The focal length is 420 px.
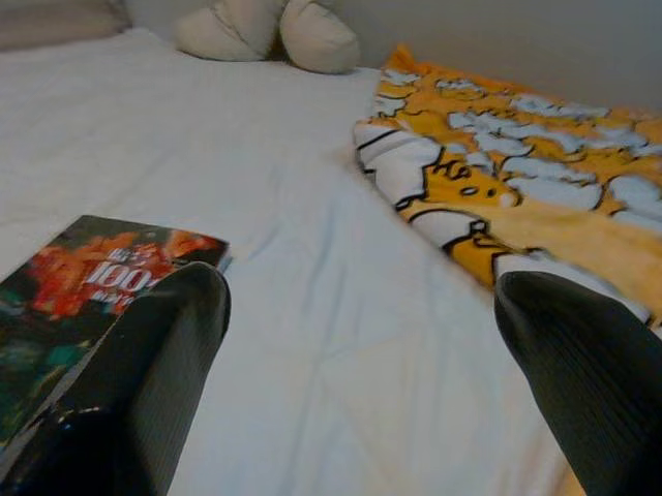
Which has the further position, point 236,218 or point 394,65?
point 394,65

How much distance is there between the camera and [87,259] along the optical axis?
32.6 cm

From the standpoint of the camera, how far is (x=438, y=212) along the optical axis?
42.4cm

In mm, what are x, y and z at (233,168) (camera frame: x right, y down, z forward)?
(-121, -94, 517)

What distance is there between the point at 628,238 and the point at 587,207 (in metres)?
0.101

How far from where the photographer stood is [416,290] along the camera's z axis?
351 mm

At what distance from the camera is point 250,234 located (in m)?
0.398

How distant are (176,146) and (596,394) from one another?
0.568 meters

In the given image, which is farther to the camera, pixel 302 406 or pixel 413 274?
pixel 413 274

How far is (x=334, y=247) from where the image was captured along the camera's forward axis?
39.3cm

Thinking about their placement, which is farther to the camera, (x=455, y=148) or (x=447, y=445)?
(x=455, y=148)

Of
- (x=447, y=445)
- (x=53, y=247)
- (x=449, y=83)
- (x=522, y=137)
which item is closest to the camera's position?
(x=447, y=445)

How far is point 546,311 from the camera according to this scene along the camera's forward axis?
0.080m

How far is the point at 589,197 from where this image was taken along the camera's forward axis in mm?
518

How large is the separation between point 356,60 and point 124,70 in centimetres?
52.1

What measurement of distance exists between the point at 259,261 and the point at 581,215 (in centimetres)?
34.0

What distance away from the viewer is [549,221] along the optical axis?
41.8 cm

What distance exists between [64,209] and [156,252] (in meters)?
0.129

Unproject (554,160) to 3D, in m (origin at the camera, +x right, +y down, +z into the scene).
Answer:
(0.343, -0.129, 0.640)

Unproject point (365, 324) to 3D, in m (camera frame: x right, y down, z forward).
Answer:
(0.026, 0.060, 0.312)

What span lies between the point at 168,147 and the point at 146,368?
1.779 feet

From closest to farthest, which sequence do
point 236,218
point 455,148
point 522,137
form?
point 236,218 → point 455,148 → point 522,137

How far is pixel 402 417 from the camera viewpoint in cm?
25.0
